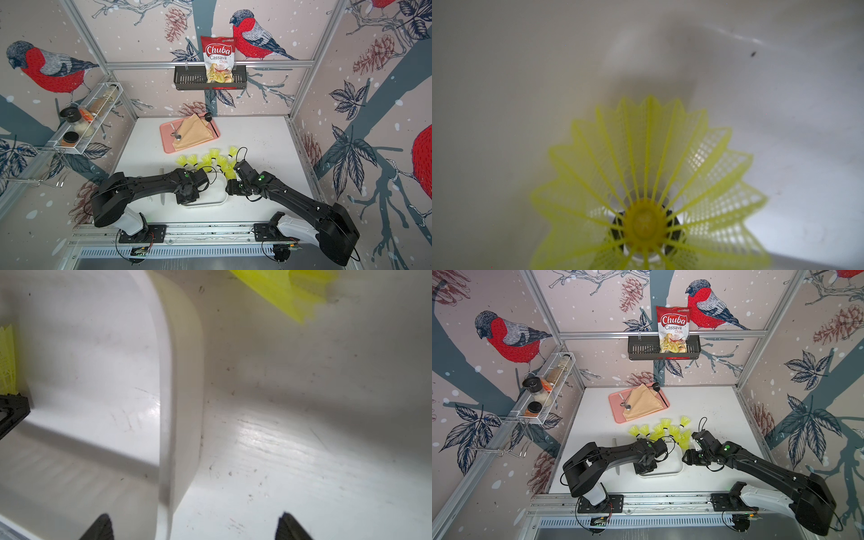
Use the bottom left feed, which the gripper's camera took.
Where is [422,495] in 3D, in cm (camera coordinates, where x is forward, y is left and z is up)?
(13.9, -9.9, -4.0)

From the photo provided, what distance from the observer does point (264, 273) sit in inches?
3.84

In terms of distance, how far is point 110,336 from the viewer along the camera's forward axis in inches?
6.63

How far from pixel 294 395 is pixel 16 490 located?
0.202 meters

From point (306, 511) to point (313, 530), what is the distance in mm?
12

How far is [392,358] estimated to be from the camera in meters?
0.127

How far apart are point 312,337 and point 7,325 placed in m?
0.244

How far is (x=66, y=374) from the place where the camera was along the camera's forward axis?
0.192 metres

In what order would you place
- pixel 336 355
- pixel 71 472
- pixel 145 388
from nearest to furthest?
pixel 336 355
pixel 145 388
pixel 71 472

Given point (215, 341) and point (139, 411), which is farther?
point (139, 411)

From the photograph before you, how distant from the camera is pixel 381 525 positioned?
0.149 metres

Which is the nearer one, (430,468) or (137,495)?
(430,468)

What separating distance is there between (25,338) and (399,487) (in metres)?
0.276

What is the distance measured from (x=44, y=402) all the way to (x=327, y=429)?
0.219 metres

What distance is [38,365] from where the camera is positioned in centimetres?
20.0

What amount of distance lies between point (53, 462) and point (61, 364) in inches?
2.98

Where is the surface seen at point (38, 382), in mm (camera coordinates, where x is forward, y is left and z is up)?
(205, 155, 18)

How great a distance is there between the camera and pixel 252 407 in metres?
0.154

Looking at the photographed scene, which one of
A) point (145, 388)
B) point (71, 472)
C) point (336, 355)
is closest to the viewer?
point (336, 355)

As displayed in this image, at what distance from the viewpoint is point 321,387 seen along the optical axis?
0.459 feet

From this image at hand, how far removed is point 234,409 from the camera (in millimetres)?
158

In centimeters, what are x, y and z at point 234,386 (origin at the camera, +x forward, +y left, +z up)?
(15.4, -1.0, 1.1)

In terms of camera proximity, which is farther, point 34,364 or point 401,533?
point 34,364
